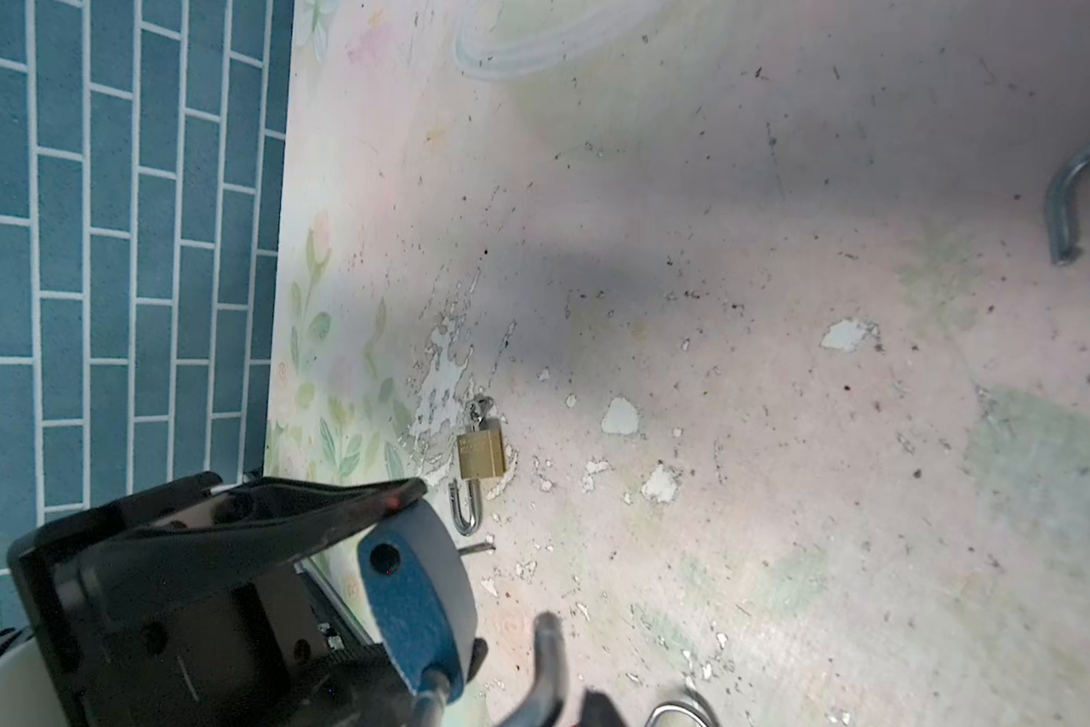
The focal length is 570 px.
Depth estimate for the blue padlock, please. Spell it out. Thirteen centimetres.
